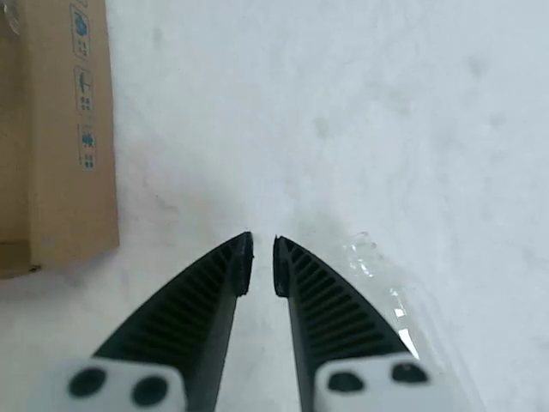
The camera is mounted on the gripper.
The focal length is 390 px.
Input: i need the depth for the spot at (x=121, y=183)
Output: Around 7.0 in.
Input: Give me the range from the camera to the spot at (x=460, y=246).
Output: 6.5 in, roughly.
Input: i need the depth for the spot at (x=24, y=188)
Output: About 7.0 in from the camera.
